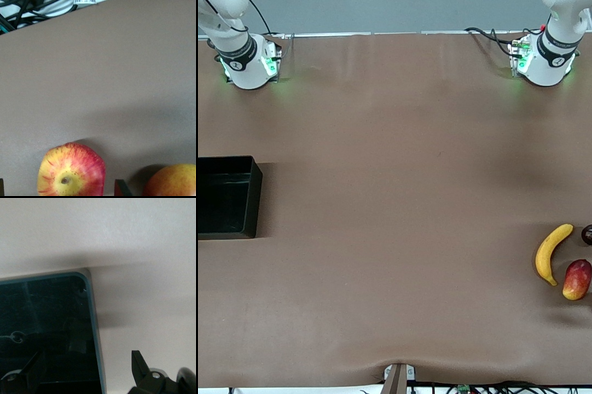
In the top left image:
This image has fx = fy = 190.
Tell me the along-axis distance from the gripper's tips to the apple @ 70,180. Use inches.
0.4 inches
